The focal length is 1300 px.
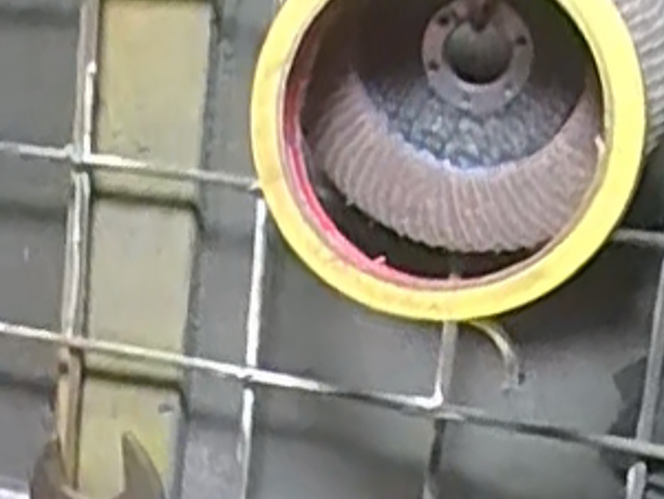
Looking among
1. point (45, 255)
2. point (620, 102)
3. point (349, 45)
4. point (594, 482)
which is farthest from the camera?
point (45, 255)

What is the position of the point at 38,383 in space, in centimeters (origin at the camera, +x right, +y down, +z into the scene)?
(-8.9, 4.1, 39.2)

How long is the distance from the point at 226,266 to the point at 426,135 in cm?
7.4

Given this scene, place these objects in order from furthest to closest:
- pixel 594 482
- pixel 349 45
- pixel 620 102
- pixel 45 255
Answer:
pixel 45 255
pixel 594 482
pixel 349 45
pixel 620 102

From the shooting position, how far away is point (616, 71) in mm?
281

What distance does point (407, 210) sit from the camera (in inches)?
12.90

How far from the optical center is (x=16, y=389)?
1.299 feet

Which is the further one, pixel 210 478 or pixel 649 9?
pixel 210 478

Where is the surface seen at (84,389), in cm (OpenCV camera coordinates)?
(-7.2, 4.1, 37.5)

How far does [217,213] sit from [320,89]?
63 millimetres

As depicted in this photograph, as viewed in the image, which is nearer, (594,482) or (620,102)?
(620,102)

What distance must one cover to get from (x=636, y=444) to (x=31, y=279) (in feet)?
0.63

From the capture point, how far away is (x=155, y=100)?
1.187ft

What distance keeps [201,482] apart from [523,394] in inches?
3.89

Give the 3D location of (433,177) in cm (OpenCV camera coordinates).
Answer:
(2.5, -1.8, 32.5)

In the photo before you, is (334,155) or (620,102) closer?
(620,102)

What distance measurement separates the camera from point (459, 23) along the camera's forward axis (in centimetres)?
31.9

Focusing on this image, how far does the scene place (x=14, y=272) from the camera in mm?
401

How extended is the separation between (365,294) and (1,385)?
0.15 m

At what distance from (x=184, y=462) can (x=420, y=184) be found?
0.380 feet

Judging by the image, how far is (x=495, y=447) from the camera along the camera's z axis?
350 millimetres

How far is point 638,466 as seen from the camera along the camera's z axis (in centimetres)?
32.7

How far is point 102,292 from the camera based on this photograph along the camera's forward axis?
14.65 inches
